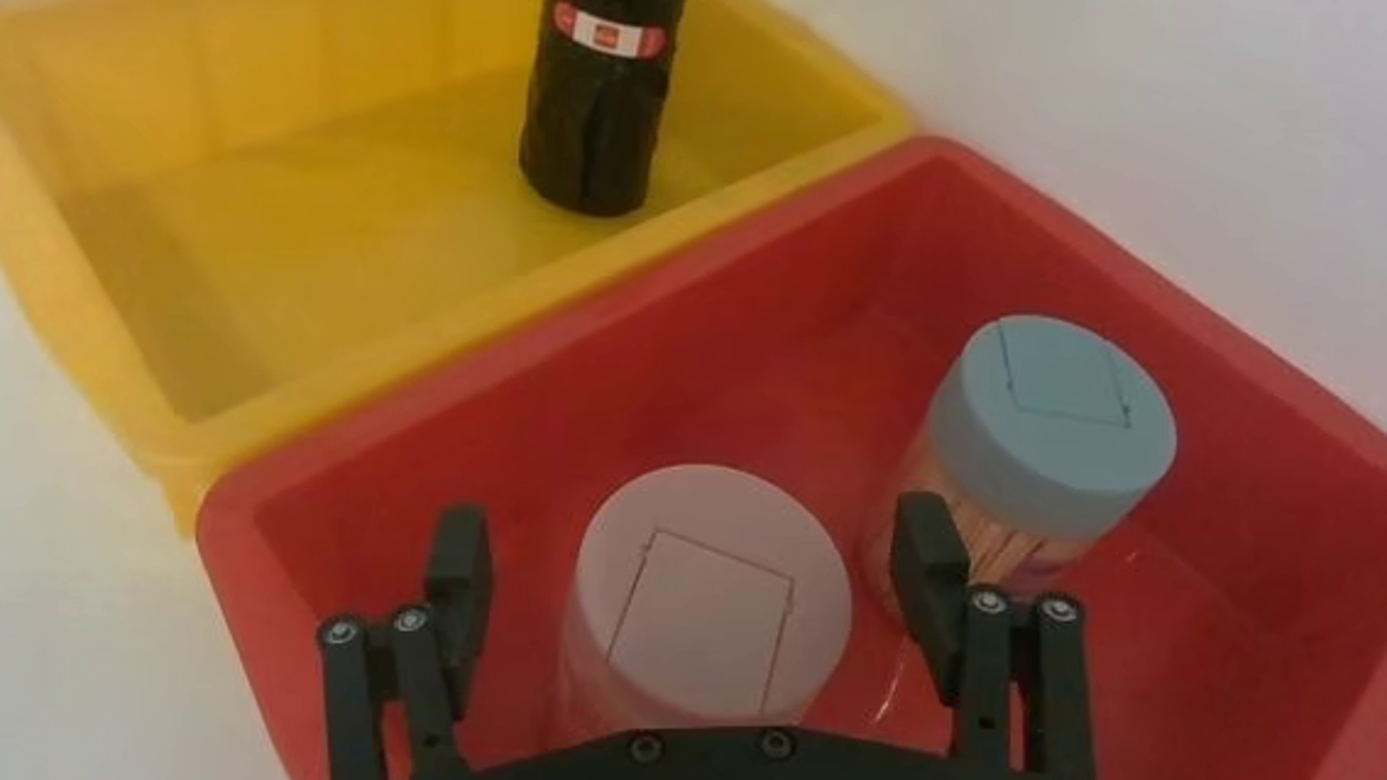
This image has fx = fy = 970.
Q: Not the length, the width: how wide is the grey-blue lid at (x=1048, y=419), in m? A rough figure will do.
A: 0.04 m
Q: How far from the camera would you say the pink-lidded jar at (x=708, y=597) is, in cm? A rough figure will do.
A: 16 cm
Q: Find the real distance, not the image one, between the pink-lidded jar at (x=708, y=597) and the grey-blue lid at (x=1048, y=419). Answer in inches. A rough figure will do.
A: 3 in
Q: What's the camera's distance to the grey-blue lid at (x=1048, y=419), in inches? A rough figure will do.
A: 8 in
